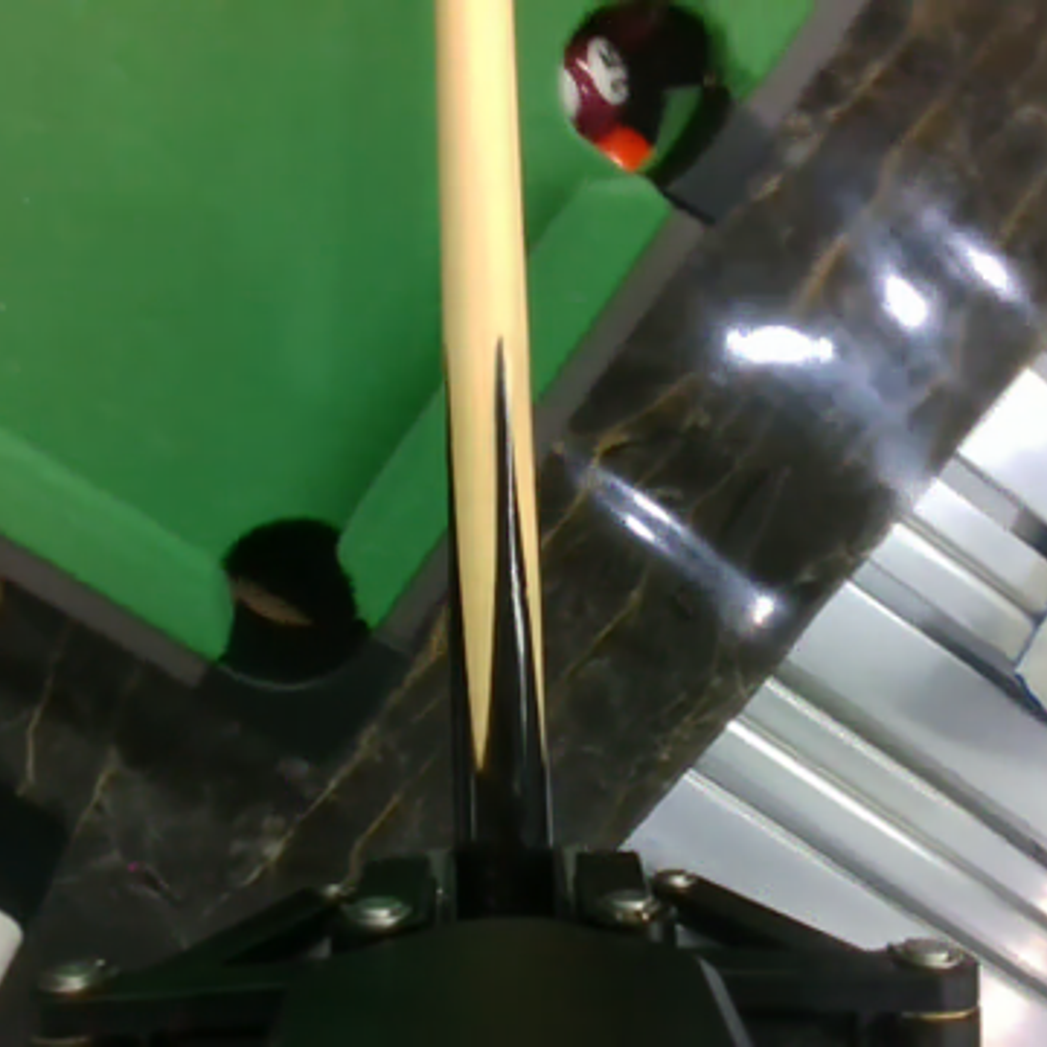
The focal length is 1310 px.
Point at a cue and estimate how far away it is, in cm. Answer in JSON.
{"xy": [501, 760], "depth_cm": 16.1}
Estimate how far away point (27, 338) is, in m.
0.29
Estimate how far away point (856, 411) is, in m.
0.37
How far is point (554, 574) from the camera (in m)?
0.38
